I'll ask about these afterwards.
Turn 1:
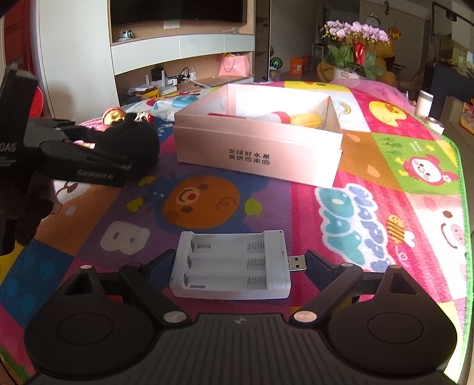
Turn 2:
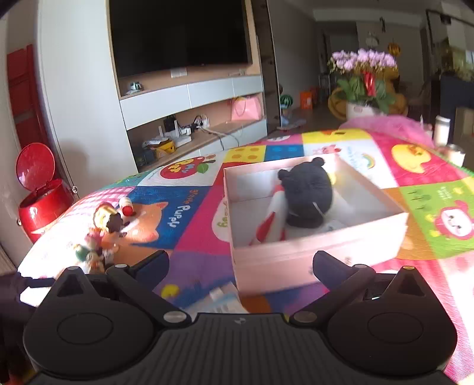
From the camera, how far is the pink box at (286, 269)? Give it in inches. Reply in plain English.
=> That's 7.9 inches.
